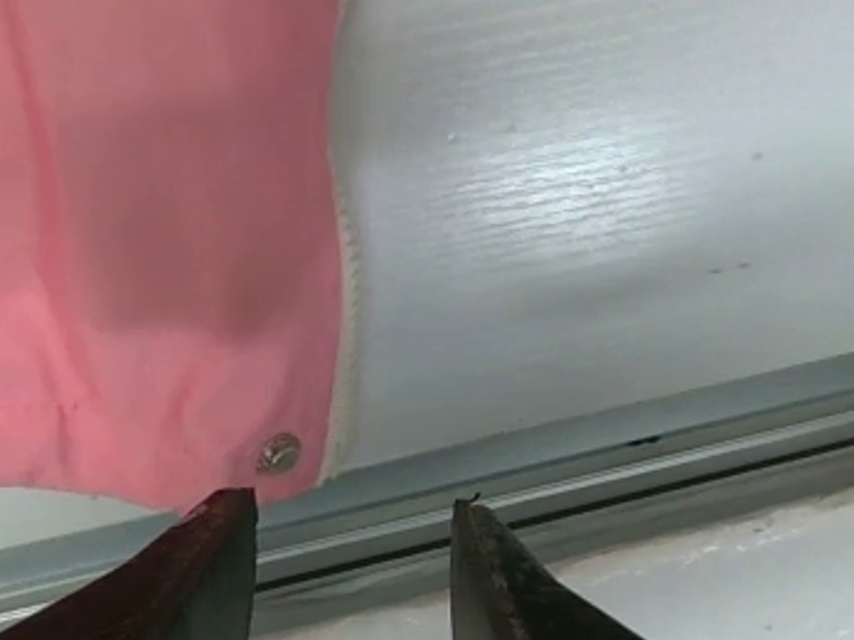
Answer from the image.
So in this frame, is the metal rail at pixel 781,417 off to the left or the right of the gripper? Return JSON.
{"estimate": "right"}
The small metal snap at pixel 279,451 stays put; if you carried the metal rail at pixel 781,417 there, would you move it right or left across the image? Return JSON.
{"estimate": "left"}
